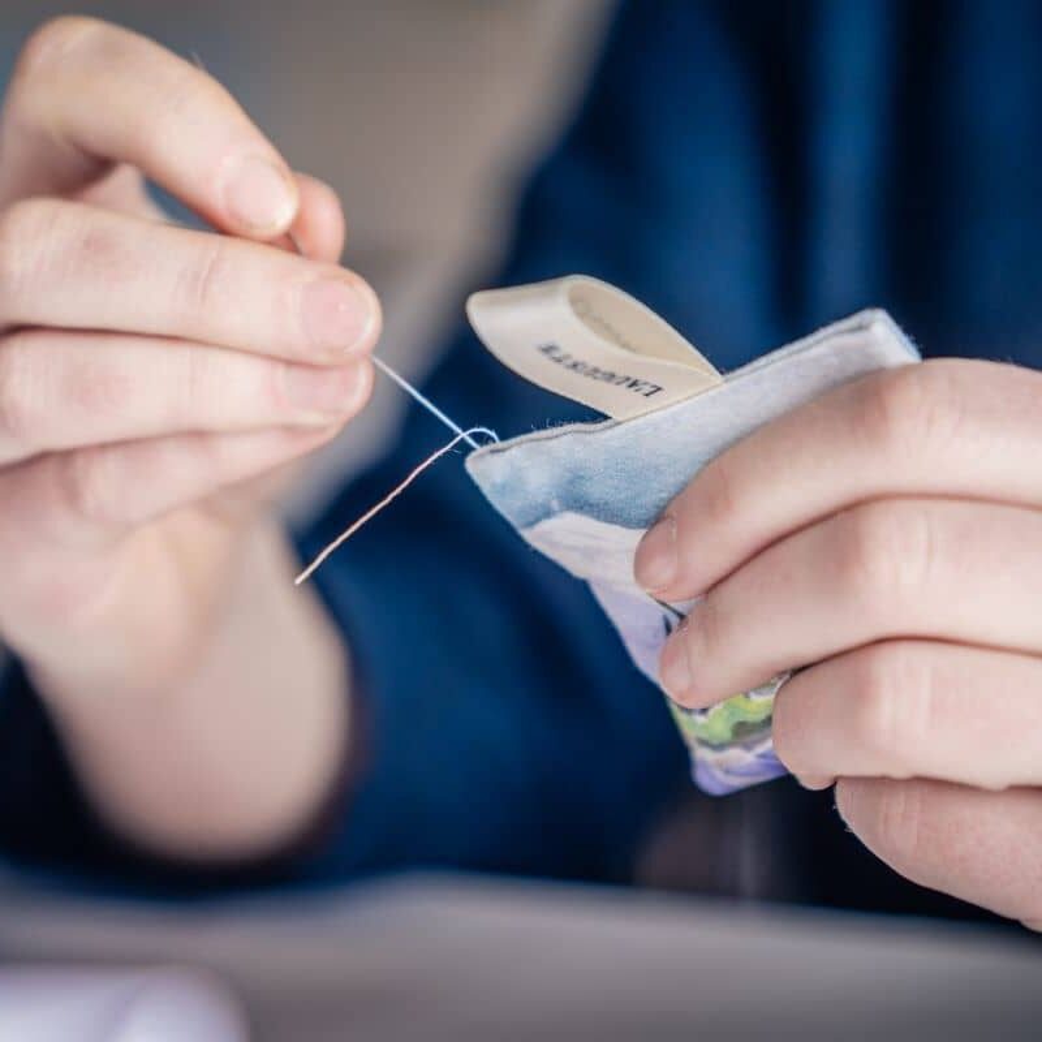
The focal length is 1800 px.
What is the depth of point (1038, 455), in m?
0.226
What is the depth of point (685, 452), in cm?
24.2
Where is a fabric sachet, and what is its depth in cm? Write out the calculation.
Pixel: (646, 460)
Edges: (611, 288), (713, 792)
Apparent span = sqrt((713 - 611)^2 + (792 - 288)^2) = 514 px
Physical span: about 6.9 cm
Distance from the camera = focal length * physical span / apparent span = 1800 * 6.9 / 514 = 24.2 cm
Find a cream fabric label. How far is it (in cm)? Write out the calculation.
Pixel: (591, 345)
Edges: (466, 304), (719, 382)
Apparent span = sqrt((719 - 466)^2 + (382 - 304)^2) = 265 px
Physical span: about 3.5 cm
Distance from the camera = focal length * physical span / apparent span = 1800 * 3.5 / 265 = 23.8 cm
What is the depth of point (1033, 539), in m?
0.227
